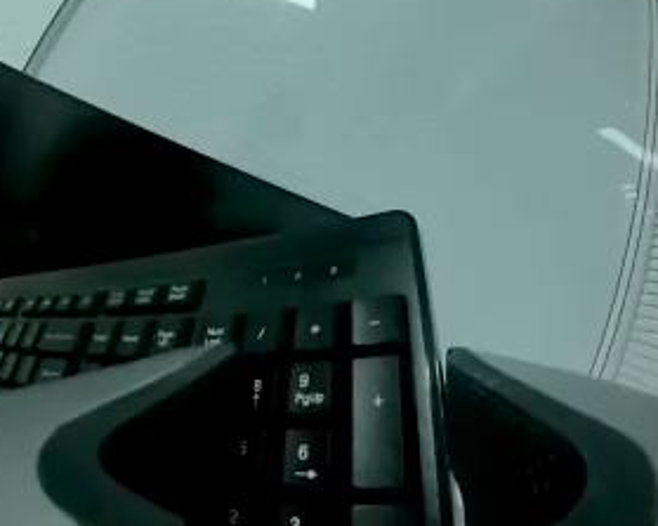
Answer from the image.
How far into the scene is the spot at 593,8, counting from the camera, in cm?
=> About 54.9 cm
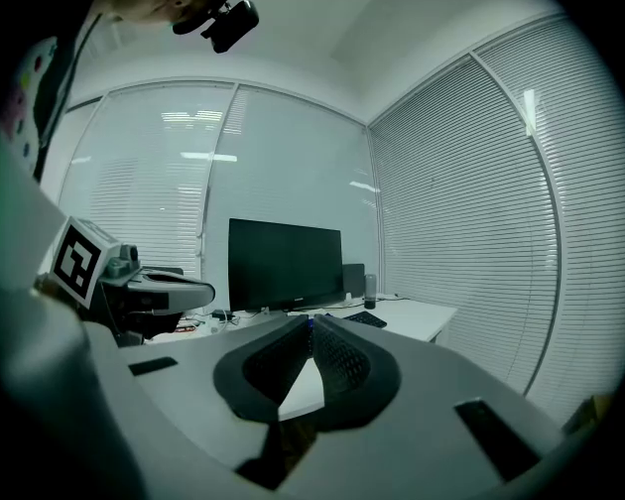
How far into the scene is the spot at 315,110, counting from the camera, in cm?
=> About 97.4 cm
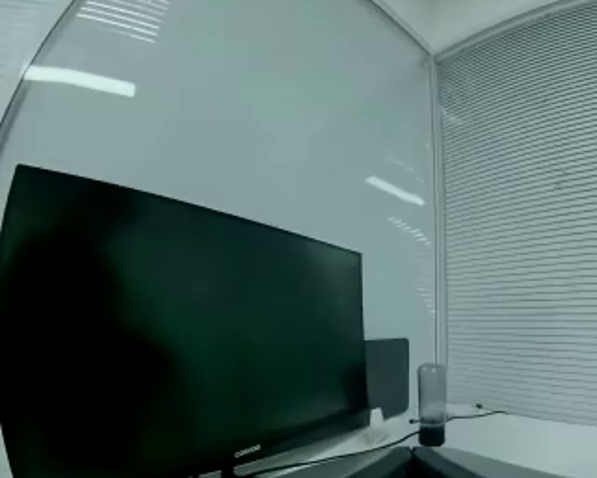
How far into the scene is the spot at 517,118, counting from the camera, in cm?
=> About 82.4 cm
